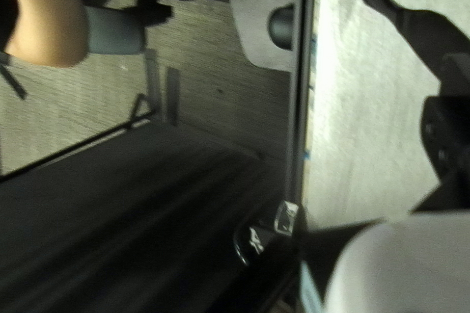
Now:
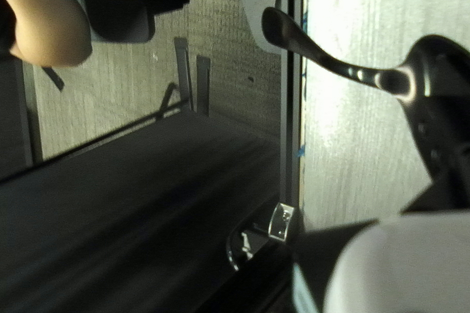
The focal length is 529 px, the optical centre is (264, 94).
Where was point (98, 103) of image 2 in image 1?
[63, 113]
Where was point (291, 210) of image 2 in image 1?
[295, 207]
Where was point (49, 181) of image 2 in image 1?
[23, 190]
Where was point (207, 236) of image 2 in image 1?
[183, 242]
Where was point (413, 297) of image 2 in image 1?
on the gripper
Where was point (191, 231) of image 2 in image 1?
[167, 237]
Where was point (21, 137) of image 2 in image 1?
out of view
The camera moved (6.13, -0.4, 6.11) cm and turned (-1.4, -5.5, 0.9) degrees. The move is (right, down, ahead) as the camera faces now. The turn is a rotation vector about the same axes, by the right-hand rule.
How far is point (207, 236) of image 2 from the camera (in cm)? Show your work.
Match in image 1: (183, 242)
Lens distortion: small
Corrected for the turn = (183, 242) rotated by (1.4, 5.5, -0.9) degrees = (237, 228)
Parallax in x = 237 - 207 = 30 px
Pixels from centre = 237 - 264 = -27 px
Depth = (focal length · move right - pixels from centre · move ahead) / parallax = (529 · 6.13 - (-27) · 6.11) / 30 = (3242.77 - (-164.97)) / 30 = 3407.74 / 30 = 113.6 cm
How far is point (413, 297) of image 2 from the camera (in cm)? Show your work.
Match in image 1: it moves with the camera, so can't triangulate
Depth ≈ 7.2 cm
